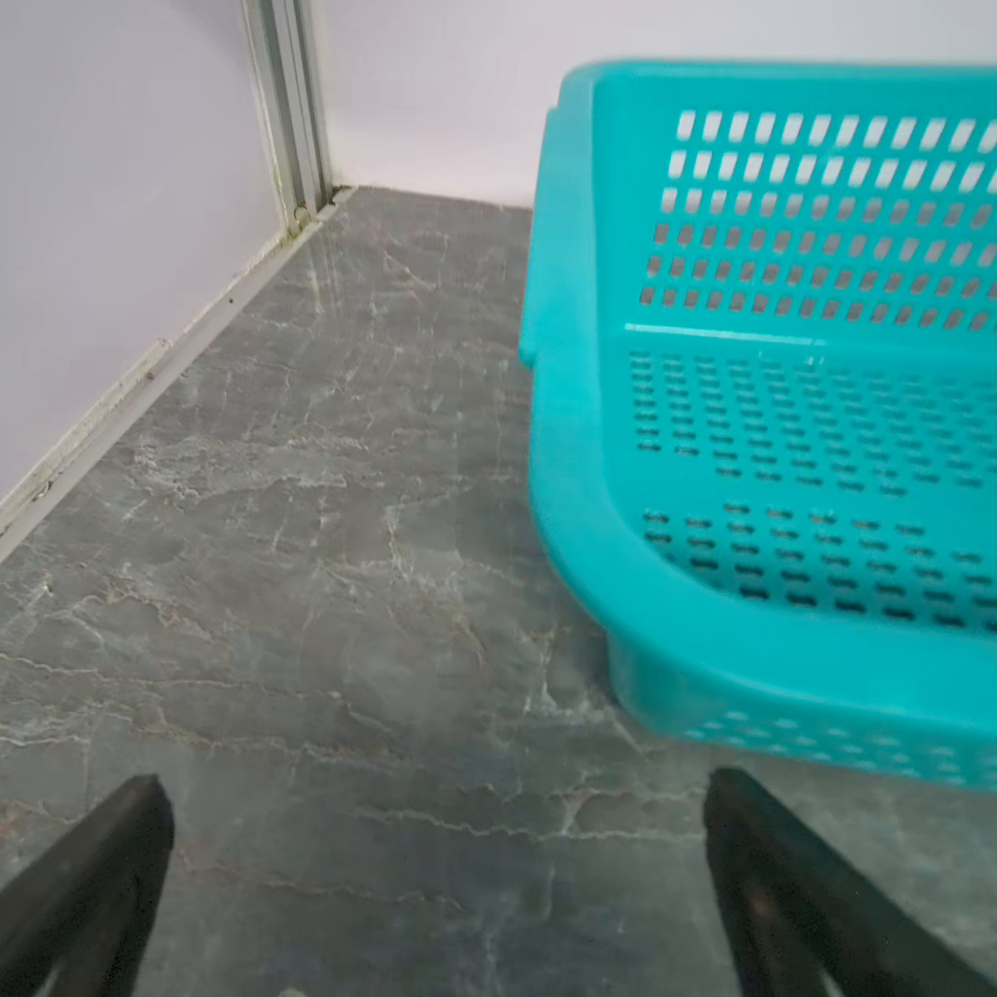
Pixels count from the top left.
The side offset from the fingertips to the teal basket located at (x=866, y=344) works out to 22 cm right.
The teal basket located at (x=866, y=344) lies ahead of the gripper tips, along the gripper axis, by 21 cm.
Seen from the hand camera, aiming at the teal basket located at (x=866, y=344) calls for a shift up.
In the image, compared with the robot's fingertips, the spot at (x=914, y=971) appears lower.
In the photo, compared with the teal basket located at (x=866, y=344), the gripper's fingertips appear lower.
